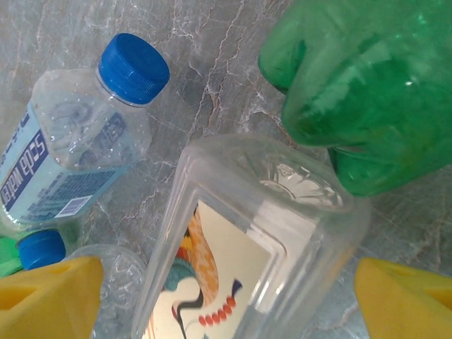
**how do i move the hand so it points straight at the bottle near (361,68), left/right and up/down
Reply in plain English.**
The alignment correction needed for the bottle near (361,68) in the end effector's frame is 2.7 cm to the right and 6.6 cm up.

